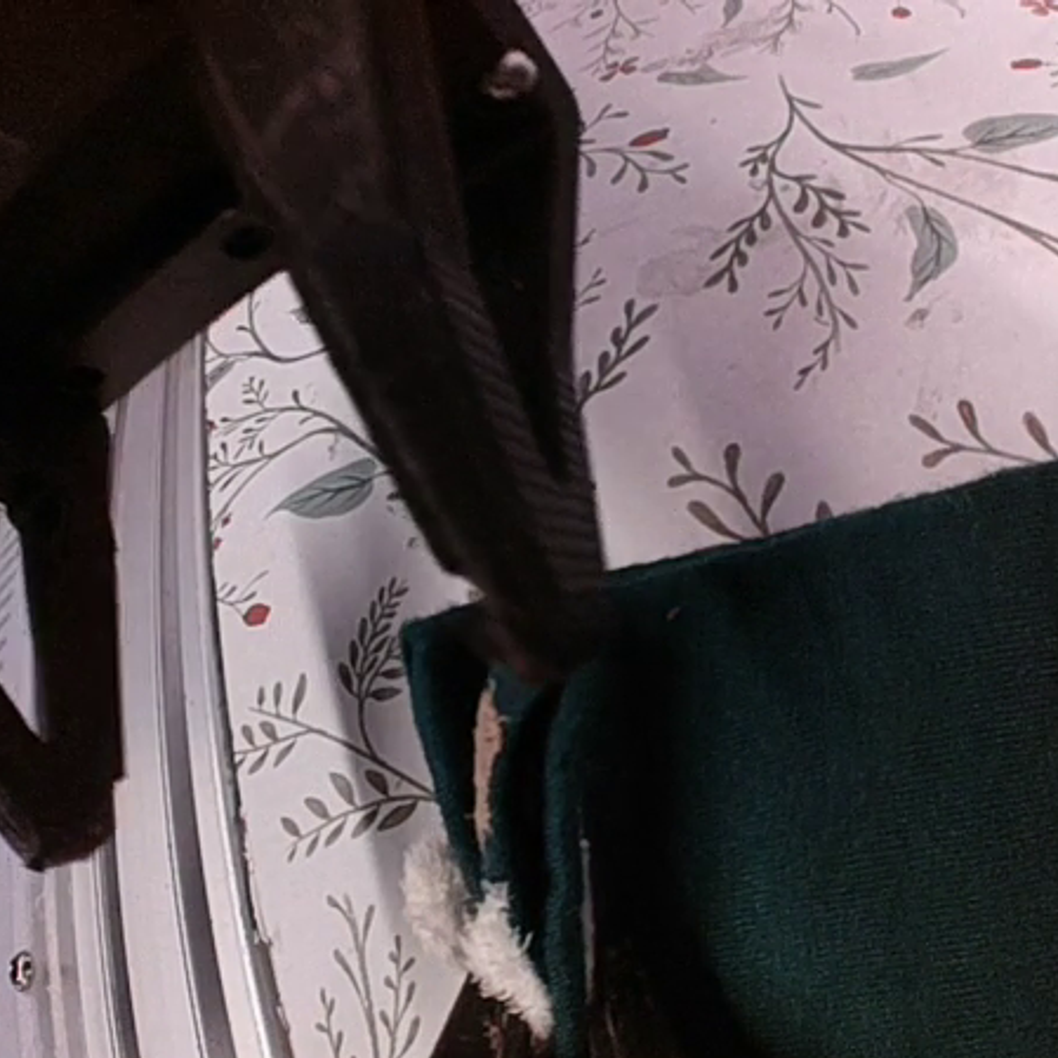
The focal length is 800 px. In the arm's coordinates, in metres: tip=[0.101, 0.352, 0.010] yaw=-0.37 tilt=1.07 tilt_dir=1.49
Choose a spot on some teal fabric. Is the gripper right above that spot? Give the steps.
Teal fabric: pixel (934, 766)
Spot straight below the gripper: (587, 973)
Gap right in the image ≈ 0.049 m
Gap up in the image ≈ 0.017 m
Image right, in the arm's axes = (cos(yaw), sin(yaw)) = (cos(-0.37), sin(-0.37)) = (0.932, -0.362)
Image up, in the arm's axes = (-sin(yaw), cos(yaw)) = (0.362, 0.932)
Move = gap right · image right + gap up · image up = 0.049 · (0.932, -0.362) + 0.017 · (0.362, 0.932) = (0.052, -0.002) m
New position = tip + move = (0.101, 0.352) + (0.052, -0.002) = (0.153, 0.350) m
Distance to move = √(0.052² + (-0.002)²) = 0.052 m
Lined up (within 0.02 m)? 0.052 ≥ 0.02, so no
